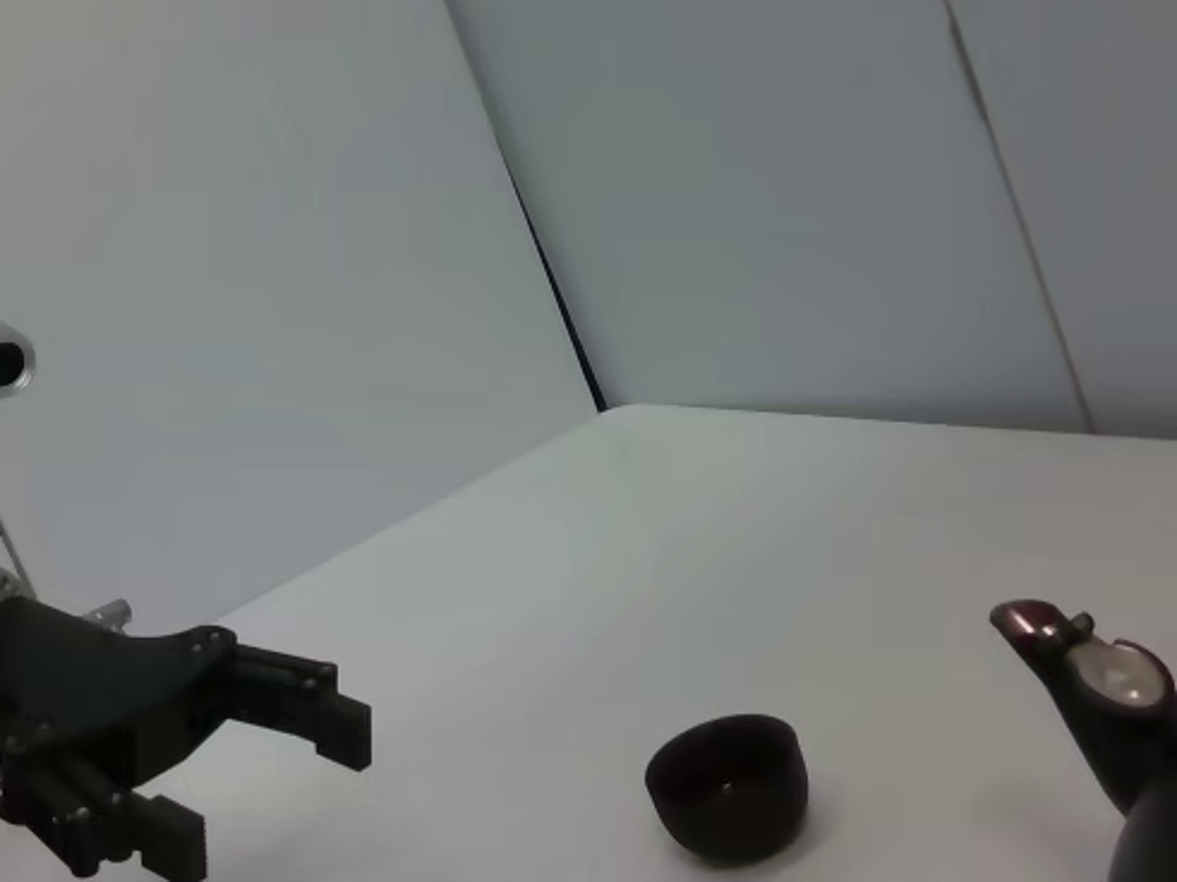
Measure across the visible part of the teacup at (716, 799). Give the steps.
Physical size ~ 4.9 cm
Edge pixels: (664, 826), (801, 757)
Size in the image = sqrt((801 - 664)**2 + (826 - 757)**2) = 153 px
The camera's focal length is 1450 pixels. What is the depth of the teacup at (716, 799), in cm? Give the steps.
Distance from the camera = focal length * physical size / size in the image = 1450 * 4.9 / 153 = 46.4 cm
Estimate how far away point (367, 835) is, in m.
0.576
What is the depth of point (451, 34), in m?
1.003
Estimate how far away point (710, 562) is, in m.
0.709
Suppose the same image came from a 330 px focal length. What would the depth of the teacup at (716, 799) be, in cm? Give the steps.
Distance from the camera = focal length * physical size / size in the image = 330 * 4.9 / 153 = 10.6 cm
